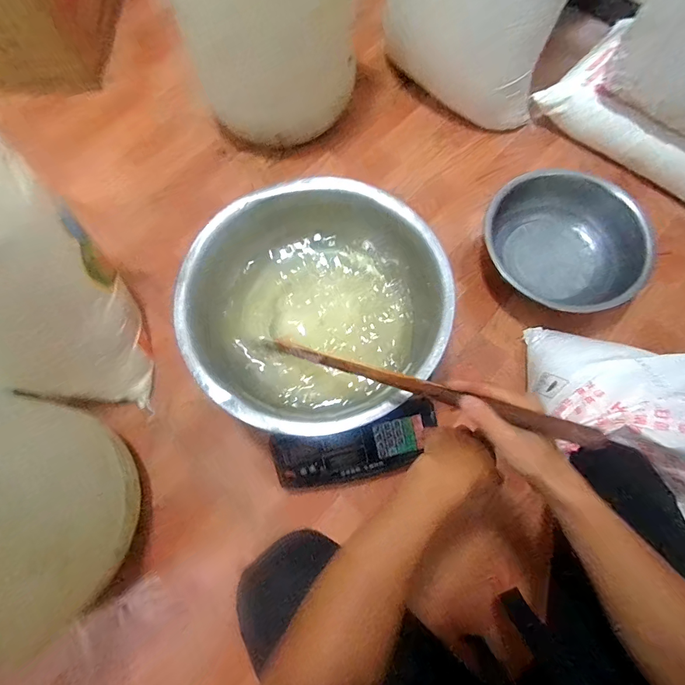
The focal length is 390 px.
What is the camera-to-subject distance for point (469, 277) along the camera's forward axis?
0.910 meters

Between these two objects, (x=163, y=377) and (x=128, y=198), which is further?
(x=128, y=198)

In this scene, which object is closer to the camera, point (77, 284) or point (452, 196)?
point (77, 284)

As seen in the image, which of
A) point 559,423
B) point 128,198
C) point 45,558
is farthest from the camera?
point 128,198

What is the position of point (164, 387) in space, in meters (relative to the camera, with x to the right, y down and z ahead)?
(-0.392, 0.099, 0.868)

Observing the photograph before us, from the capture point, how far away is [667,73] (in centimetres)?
82.0

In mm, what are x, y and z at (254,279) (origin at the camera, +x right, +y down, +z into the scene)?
(-180, -129, 803)

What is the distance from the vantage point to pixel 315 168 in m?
1.016

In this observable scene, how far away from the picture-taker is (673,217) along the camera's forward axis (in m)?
1.020

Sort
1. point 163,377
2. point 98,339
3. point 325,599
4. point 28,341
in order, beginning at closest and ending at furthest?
point 325,599
point 28,341
point 98,339
point 163,377

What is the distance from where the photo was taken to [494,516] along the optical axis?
75.0 centimetres

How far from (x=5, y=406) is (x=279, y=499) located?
483 mm

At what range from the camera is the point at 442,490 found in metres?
0.412

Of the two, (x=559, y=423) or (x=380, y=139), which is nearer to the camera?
(x=559, y=423)

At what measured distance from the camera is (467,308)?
0.893 metres

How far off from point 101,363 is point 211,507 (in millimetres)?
361

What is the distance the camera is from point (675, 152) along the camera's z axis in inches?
36.45

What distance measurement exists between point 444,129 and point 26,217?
990 mm

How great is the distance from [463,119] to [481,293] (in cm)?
54.0

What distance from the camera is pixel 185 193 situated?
1036 mm

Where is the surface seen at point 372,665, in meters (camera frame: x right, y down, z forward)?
(0.024, 0.262, 0.320)

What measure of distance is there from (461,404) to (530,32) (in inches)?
37.19

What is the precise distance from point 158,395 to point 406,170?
816 mm
